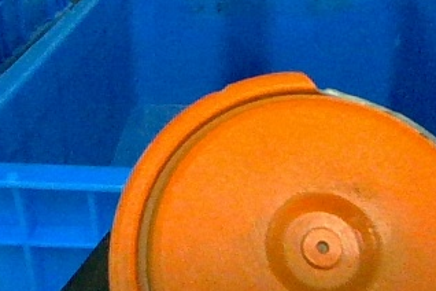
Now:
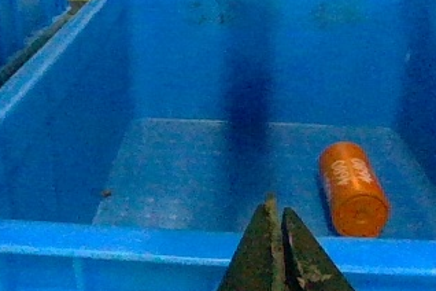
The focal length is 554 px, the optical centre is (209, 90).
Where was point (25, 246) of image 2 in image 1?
[46, 182]
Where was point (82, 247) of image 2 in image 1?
[96, 183]
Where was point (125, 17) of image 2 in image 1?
[126, 6]
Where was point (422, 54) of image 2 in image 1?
[411, 37]
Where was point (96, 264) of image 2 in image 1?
[107, 202]
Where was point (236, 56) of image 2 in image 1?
[233, 43]
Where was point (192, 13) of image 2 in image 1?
[190, 1]
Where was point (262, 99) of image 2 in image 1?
hidden
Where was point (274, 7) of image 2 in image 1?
out of view
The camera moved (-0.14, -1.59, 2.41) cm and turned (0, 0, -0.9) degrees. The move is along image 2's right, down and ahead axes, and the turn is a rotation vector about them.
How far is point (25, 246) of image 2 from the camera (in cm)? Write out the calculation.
Match in image 1: (46, 182)
Lens distortion: small
With the camera's turn undone = (46, 182) rotated by (0, 0, 0.9) degrees = (45, 179)
Disparity in y = 179 - 246 = -67 px
Pixels from centre = 179 - 90 = 89 px
Depth = (focal length · move down - pixels from centre · move ahead) / disparity = (554 · (-1.59) - 89 · 2.41) / (-67) = (-880.86 - 214.49) / (-67) = -1095.35 / (-67) = 16.3 cm
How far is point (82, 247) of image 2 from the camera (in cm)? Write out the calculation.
Match in image 1: (96, 183)
Lens distortion: small
With the camera's turn undone = (96, 183) rotated by (0, 0, 0.9) degrees = (95, 181)
Disparity in y = 181 - 247 = -66 px
Pixels from centre = 181 - 90 = 91 px
Depth = (focal length · move down - pixels from centre · move ahead) / disparity = (554 · (-1.59) - 91 · 2.41) / (-66) = (-880.86 - 219.31) / (-66) = -1100.17 / (-66) = 16.7 cm
